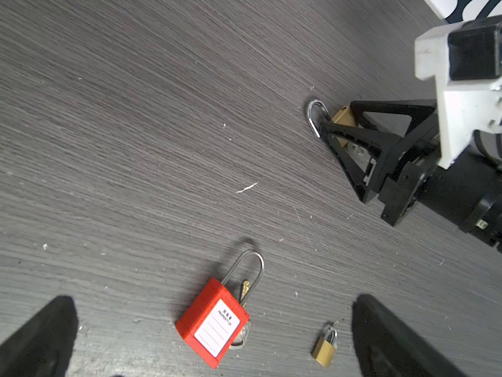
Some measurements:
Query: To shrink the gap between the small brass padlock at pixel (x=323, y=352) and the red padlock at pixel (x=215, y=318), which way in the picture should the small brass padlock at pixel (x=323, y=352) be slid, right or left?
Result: left
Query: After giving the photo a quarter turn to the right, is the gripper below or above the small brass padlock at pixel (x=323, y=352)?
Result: above
